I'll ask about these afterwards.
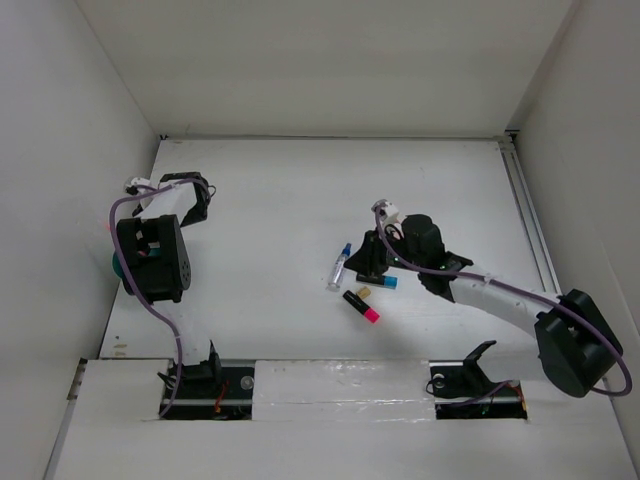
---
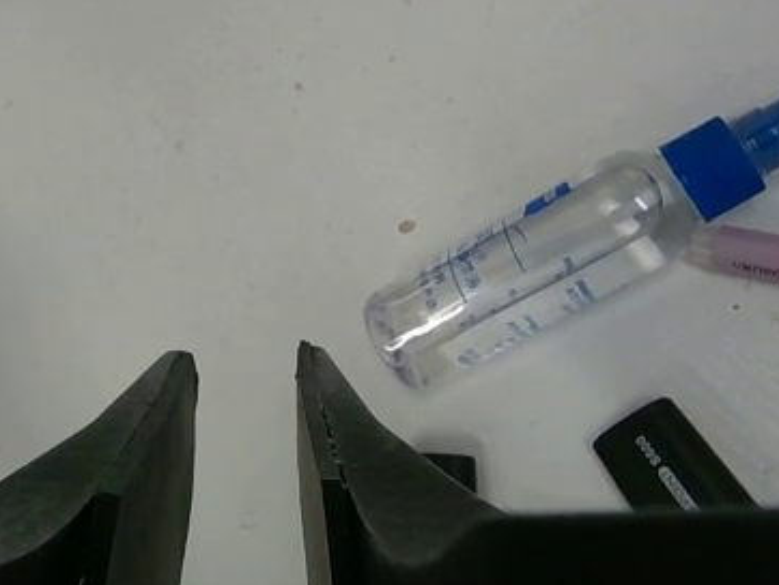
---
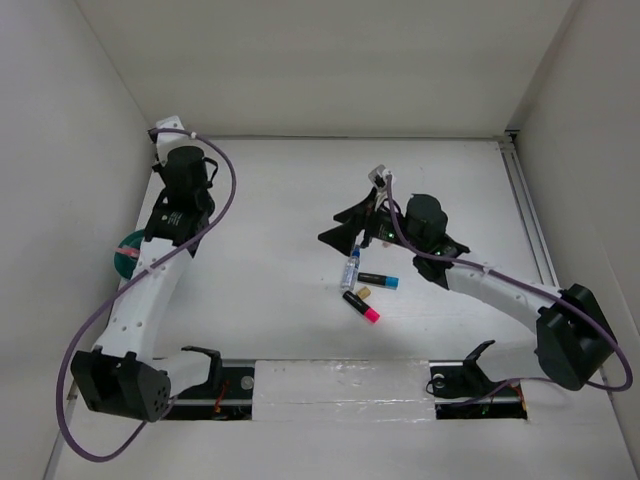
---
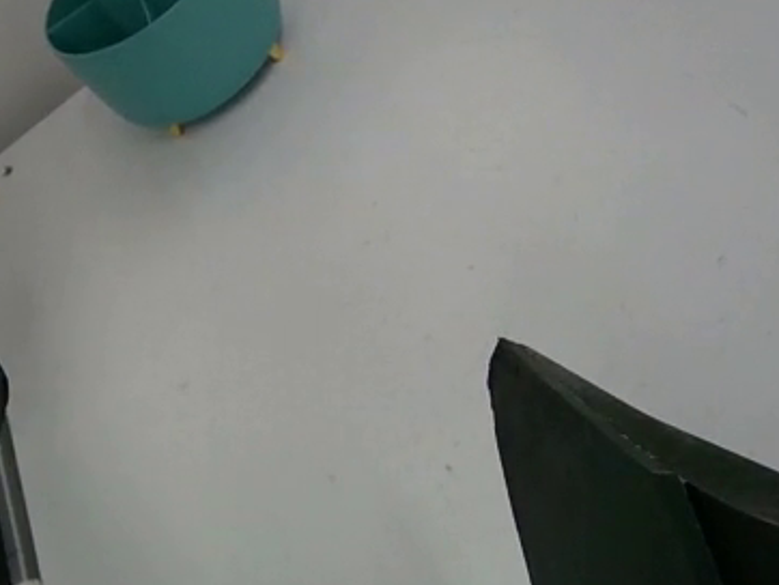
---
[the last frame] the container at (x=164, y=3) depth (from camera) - 0.553 m
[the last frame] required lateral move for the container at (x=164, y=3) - left
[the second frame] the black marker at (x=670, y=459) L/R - right
